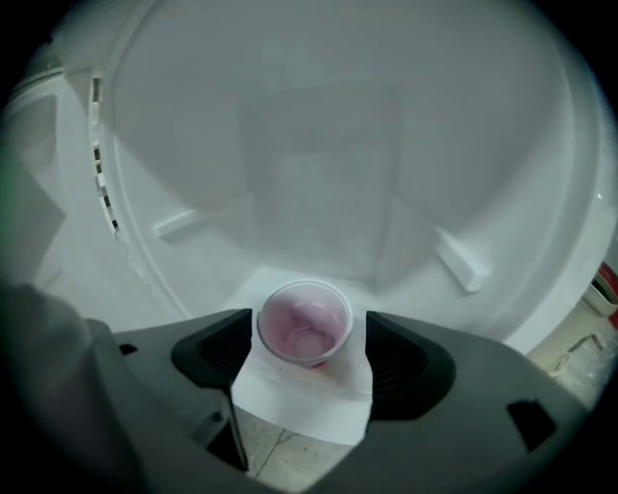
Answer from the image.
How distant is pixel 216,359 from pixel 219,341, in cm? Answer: 0.8
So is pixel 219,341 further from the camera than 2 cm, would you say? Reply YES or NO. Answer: YES
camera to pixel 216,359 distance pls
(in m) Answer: 0.046
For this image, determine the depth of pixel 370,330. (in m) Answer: 0.070
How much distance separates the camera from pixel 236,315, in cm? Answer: 7.2
